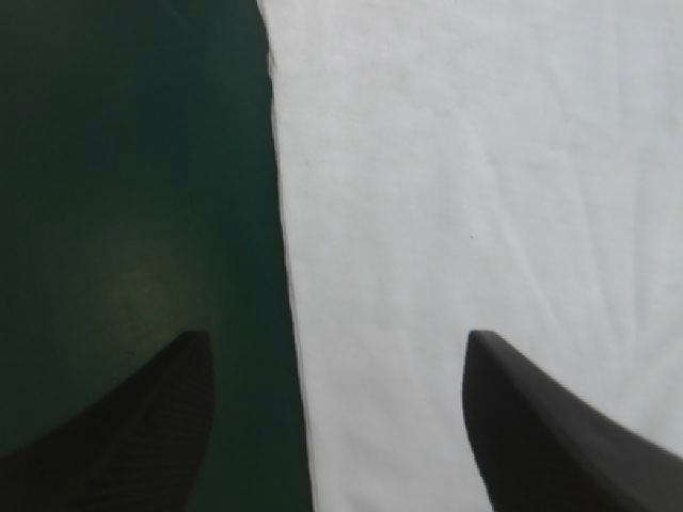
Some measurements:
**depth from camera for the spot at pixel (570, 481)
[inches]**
The camera is 2.8 inches from the spot at pixel (570, 481).

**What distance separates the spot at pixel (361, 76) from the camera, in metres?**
Looks like 0.212 metres.

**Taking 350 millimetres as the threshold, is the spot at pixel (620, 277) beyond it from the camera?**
No

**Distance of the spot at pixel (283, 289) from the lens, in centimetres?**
Close to 22.5 centimetres.

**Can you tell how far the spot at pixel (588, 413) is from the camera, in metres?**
It's roughly 0.083 metres from the lens.

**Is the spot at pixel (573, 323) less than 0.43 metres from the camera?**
Yes

